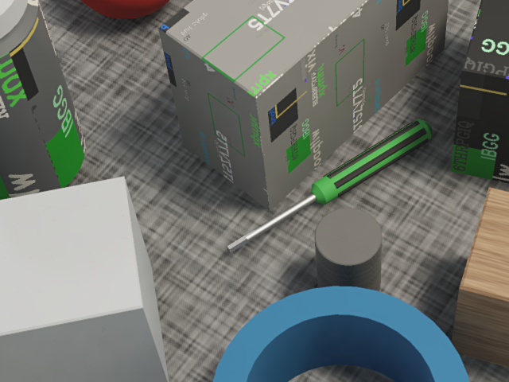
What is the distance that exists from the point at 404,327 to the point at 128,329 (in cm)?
11.1

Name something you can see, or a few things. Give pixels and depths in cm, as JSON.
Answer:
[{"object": "screwdriver", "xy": [351, 173], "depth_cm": 55.7}]

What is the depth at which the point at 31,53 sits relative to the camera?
49.9cm

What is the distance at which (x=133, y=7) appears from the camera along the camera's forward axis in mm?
608

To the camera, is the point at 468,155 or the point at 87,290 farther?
the point at 468,155

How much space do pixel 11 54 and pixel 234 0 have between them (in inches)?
3.99

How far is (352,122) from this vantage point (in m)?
0.575

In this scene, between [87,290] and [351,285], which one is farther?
[351,285]

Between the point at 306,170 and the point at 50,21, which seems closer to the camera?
the point at 306,170

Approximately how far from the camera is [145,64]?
62.0cm

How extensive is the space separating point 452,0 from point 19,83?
249mm

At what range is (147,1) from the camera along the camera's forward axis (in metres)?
0.608

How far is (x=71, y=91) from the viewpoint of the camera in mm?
614

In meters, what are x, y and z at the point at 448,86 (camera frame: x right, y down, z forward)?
(0.099, -0.053, 0.596)

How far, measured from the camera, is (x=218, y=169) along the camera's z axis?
1.888 ft

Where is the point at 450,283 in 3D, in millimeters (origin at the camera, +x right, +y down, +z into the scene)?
(90, 42, 534)

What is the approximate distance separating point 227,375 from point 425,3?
0.210 meters

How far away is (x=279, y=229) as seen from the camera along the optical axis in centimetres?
55.7
